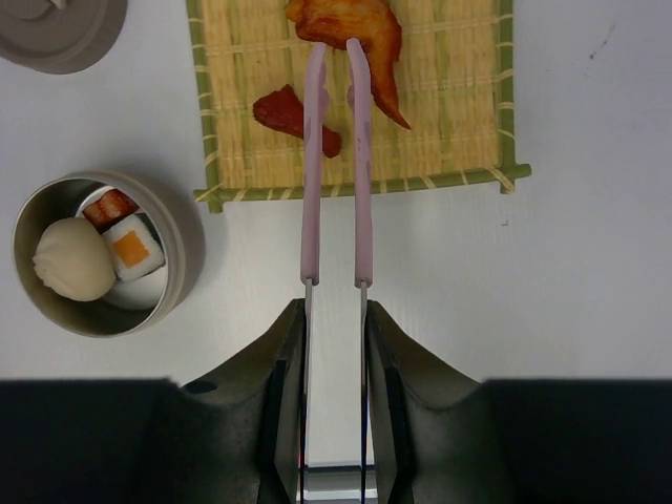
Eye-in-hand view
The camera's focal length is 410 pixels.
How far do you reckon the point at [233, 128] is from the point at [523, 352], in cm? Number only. 27.0
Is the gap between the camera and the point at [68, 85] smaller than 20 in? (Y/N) Y
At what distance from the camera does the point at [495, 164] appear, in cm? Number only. 26.7
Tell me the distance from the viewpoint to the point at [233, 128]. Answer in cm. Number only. 28.7
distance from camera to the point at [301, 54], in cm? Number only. 27.9
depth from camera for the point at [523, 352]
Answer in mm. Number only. 312
